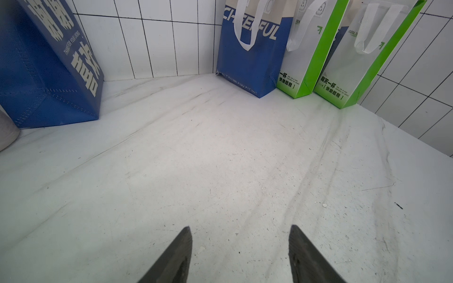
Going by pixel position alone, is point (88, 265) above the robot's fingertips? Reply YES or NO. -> NO.
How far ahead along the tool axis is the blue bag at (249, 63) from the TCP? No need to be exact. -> 43 centimeters.
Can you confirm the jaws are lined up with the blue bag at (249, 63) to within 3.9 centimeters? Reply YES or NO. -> NO.
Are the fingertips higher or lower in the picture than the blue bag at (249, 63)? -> Lower.
